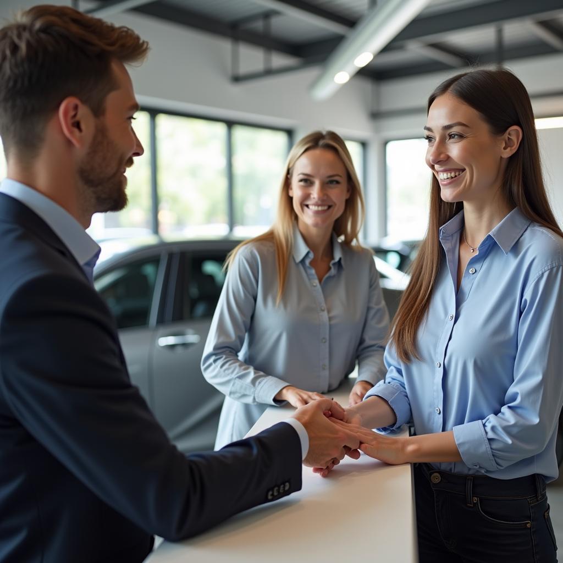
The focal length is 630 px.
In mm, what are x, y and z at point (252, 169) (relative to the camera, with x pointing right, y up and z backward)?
(-395, 1539, -8586)

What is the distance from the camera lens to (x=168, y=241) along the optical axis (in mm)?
3662

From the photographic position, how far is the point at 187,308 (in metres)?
3.58

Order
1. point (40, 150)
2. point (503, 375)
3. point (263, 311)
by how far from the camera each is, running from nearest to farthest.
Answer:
point (40, 150) → point (503, 375) → point (263, 311)

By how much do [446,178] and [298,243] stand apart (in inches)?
28.1

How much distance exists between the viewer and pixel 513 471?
142 centimetres

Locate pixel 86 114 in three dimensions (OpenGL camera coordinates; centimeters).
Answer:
(-33, 28, -105)

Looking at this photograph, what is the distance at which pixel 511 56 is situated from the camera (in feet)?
27.9

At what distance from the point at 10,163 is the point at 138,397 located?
46cm

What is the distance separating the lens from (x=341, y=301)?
2.17 metres

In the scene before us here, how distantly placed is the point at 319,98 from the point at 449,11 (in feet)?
10.5

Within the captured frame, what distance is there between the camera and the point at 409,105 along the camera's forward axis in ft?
32.2

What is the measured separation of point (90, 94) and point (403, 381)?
1.08 metres

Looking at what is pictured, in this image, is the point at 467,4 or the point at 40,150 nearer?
the point at 40,150

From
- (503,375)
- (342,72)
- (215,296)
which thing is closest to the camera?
(503,375)

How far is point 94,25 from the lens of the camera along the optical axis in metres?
1.10

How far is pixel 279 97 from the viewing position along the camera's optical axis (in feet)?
27.1

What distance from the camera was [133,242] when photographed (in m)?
3.61

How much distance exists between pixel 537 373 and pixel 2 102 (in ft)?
3.79

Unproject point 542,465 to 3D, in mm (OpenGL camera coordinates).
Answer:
(591, -416, -1420)

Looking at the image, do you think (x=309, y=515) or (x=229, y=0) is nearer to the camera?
(x=309, y=515)

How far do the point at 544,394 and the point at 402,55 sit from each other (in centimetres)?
856

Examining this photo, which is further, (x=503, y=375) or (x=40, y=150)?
(x=503, y=375)
